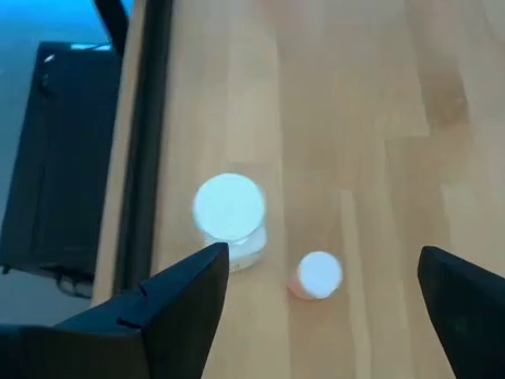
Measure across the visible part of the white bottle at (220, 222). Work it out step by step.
Physical size ≈ 3.7 cm
Opposite edges: (196, 223), (264, 221)
Apparent size = √((264 - 196)² + (223 - 221)²) = 68 px
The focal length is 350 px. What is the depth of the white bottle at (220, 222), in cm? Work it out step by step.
Distance from the camera = focal length × physical size / apparent size = 350 × 3.7 / 68 = 19.0 cm
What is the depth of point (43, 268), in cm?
59.9
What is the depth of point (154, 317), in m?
0.063
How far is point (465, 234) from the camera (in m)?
0.303
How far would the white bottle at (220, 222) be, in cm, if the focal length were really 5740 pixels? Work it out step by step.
Distance from the camera = focal length × physical size / apparent size = 5740 × 3.7 / 68 = 312.3 cm
